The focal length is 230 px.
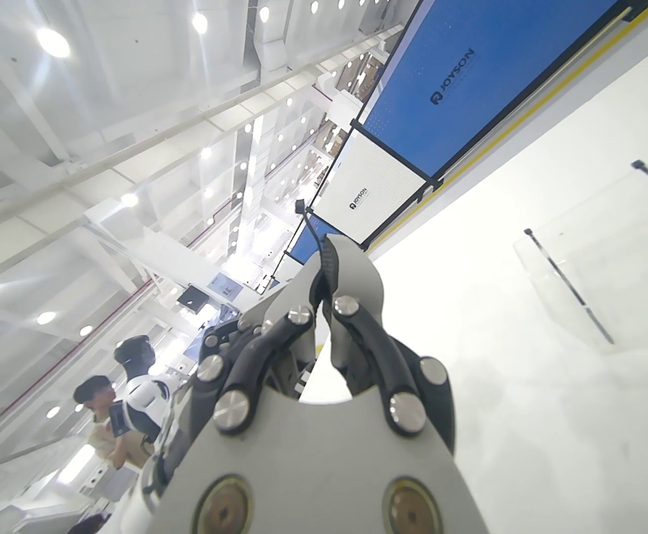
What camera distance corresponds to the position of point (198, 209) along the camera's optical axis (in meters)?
5.068

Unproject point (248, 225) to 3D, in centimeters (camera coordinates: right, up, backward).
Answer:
(-246.8, 74.6, -627.7)

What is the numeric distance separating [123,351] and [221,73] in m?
4.755

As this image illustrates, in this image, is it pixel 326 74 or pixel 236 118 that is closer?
pixel 236 118

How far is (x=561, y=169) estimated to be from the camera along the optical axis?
0.896ft

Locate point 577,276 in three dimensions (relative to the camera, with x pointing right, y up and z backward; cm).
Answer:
(20.2, -2.1, -18.9)

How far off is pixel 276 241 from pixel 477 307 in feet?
20.913

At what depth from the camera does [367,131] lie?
7.010ft

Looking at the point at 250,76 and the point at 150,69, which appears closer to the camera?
the point at 150,69

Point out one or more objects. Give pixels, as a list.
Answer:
- zip tie [301, 207]
- spare tie [566, 284]
- clear holder [553, 303]

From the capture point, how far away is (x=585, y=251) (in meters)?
0.194

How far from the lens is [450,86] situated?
1.747 meters

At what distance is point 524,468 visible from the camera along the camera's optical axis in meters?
0.149

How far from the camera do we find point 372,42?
613.0 cm

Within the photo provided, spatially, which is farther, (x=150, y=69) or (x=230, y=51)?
(x=230, y=51)

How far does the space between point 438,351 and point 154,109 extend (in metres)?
5.035

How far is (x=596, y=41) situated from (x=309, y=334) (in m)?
2.671

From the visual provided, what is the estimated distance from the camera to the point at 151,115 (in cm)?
356.9
